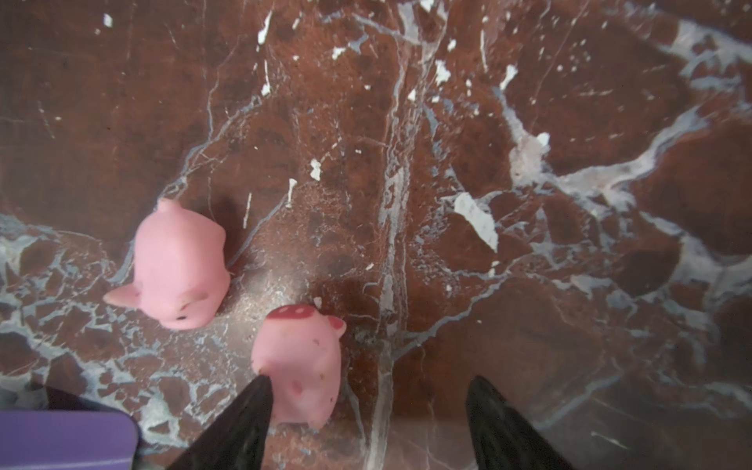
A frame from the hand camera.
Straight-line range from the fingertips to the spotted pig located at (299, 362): 0.025 metres.
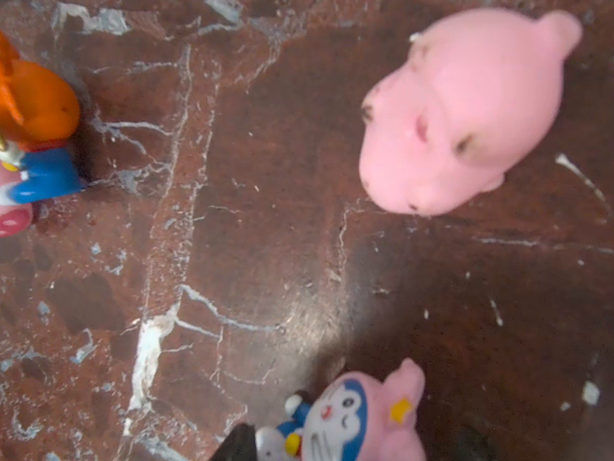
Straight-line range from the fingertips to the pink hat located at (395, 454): 0.018 metres.
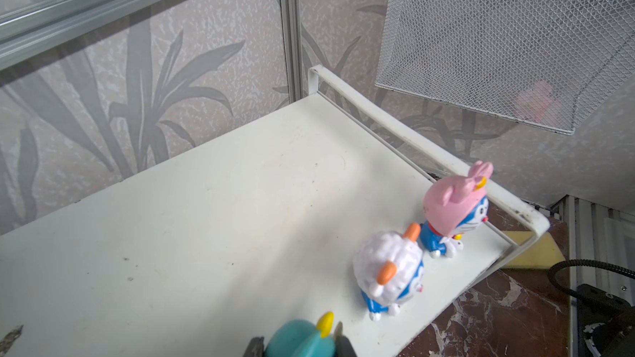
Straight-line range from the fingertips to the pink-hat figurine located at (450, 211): 0.090 metres.
